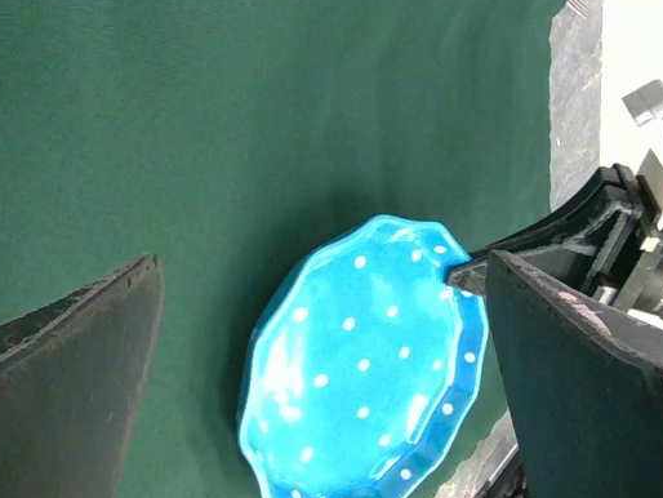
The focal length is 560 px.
With the camera unmoved, the horizontal direction the cloth at (63, 105) must move in to be centred is right.
In this photo, the way the cloth at (63, 105) must go, left or right, to reach the plate at (366, 347) is right.
Toward the cloth at (63, 105), the plate at (366, 347) must move in the image in this vertical direction: up.
In terms of distance from the viewer, the cloth at (63, 105) is, compared with the plate at (366, 347), closer.
